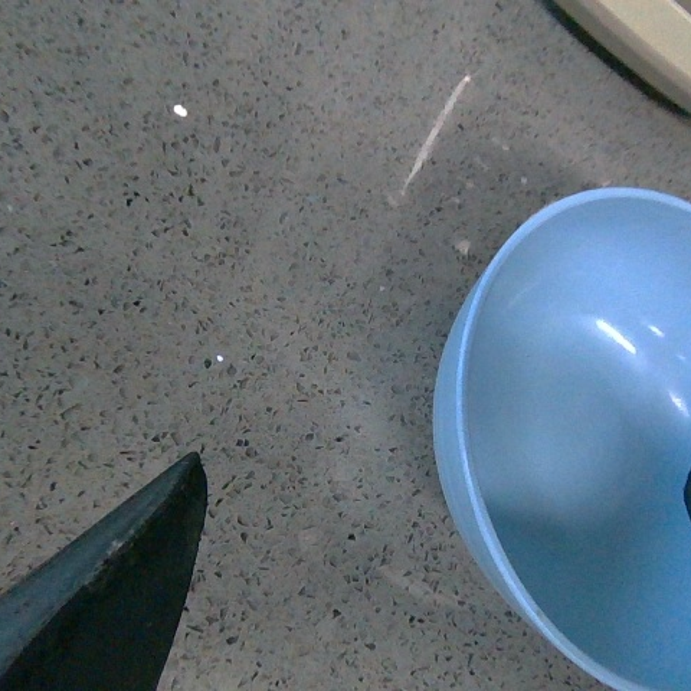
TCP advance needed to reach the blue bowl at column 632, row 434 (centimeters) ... 9.2
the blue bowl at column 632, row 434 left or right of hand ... right
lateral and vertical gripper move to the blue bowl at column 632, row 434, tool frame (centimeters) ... right 8.3 / down 6.3
